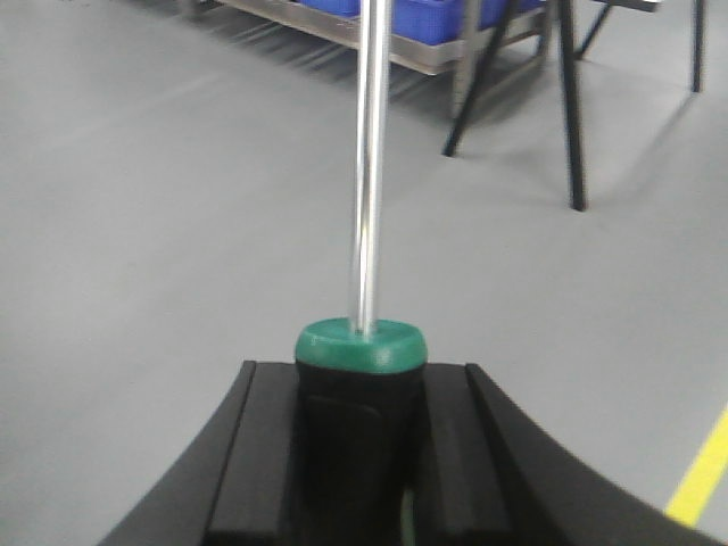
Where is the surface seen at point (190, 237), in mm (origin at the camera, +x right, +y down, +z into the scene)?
(-585, -58, 1912)

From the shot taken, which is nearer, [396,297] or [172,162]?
[396,297]

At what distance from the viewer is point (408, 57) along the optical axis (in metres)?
2.129

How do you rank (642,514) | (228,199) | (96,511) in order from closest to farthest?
(642,514), (96,511), (228,199)

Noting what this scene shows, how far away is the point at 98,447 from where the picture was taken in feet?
4.474

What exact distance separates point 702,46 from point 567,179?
925 millimetres

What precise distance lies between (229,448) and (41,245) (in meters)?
2.127

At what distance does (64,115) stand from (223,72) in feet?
2.489

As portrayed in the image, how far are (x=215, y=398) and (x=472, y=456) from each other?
1445mm

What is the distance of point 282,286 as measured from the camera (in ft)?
5.637

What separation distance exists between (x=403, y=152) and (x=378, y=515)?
2146mm

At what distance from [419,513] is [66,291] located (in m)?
1.905

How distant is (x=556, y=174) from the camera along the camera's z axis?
6.675 ft

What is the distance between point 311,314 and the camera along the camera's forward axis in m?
1.623

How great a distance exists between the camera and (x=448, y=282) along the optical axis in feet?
5.505

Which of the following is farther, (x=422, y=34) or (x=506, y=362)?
(x=422, y=34)

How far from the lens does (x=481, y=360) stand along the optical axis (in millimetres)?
1469

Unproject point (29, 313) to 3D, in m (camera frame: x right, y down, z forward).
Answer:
(-1.003, 0.178, 1.702)

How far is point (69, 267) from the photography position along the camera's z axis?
6.024 feet

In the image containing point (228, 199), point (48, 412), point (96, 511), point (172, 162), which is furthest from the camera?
point (172, 162)

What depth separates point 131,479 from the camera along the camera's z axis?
1299 millimetres

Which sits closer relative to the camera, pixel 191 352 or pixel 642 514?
pixel 642 514

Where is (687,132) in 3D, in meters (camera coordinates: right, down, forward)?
(1.247, -0.468, 2.176)
